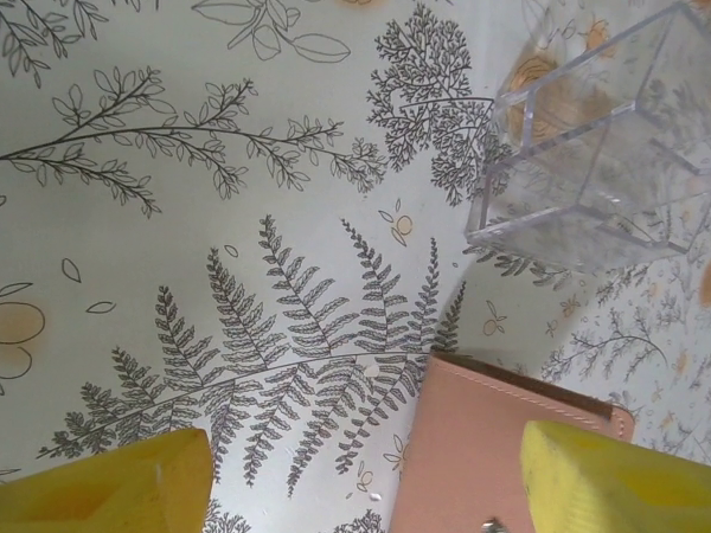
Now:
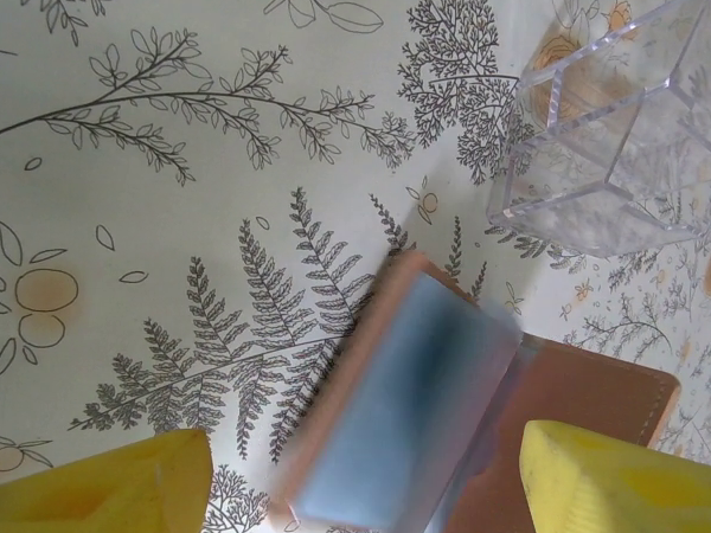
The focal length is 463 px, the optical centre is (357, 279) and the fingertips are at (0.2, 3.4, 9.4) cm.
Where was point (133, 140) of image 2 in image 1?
[97, 175]
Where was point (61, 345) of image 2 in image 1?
[28, 375]
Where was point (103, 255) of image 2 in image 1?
[70, 287]
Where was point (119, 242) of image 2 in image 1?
[85, 274]
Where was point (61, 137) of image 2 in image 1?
[25, 176]
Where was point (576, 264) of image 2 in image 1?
[561, 281]
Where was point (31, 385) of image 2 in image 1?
out of view
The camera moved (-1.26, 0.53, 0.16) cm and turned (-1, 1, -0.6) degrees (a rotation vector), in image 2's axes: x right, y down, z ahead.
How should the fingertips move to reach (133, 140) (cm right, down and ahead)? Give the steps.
Same point in image 1: (97, 175)
Lens distortion: small
Without the rotation = (97, 175) rotated by (1, -1, 0.6) degrees = (86, 163)
Parallax in x = 86 - 133 = -47 px
Pixels from centre = 86 - 357 = -271 px
Depth = (focal length · move right - pixels from centre · move ahead) / parallax = (463 · (-1.26) - (-271) · 0.16) / (-47) = (-583.38 - (-43.36)) / (-47) = -540.02 / (-47) = 11.5 cm
Right of the camera = (x - centre x) · depth / focal length = (133 - 357) · 11.5 / 463 = -5.6 cm
Down from the camera = (y - centre y) · depth / focal length = (140 - 279) · 11.5 / 463 = -3.5 cm
From the fingertips = (right, down, depth) - fingertips = (-5.6, -3.5, 11.5) - (0.2, 3.4, 9.4) = (-5.8, -6.9, 2.1) cm
Would closing now pinch that exact spot? no
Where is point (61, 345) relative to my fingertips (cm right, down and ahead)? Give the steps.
Same point in image 1: (28, 375)
Lens distortion: small
Without the rotation = (28, 375) rotated by (1, -1, 0.6) degrees = (16, 364)
Parallax in x = 16 - 61 = -45 px
Pixels from centre = 16 - 357 = -341 px
Depth = (focal length · move right - pixels from centre · move ahead) / parallax = (463 · (-1.26) - (-341) · 0.16) / (-45) = (-583.38 - (-54.56)) / (-45) = -528.82 / (-45) = 11.8 cm
Right of the camera = (x - centre x) · depth / focal length = (61 - 357) · 11.8 / 463 = -7.5 cm
Down from the camera = (y - centre y) · depth / focal length = (345 - 279) · 11.8 / 463 = 1.7 cm
From the fingertips = (right, down, depth) - fingertips = (-7.5, 1.7, 11.8) - (0.2, 3.4, 9.4) = (-7.7, -1.7, 2.4) cm
Would closing now pinch that exact spot? no
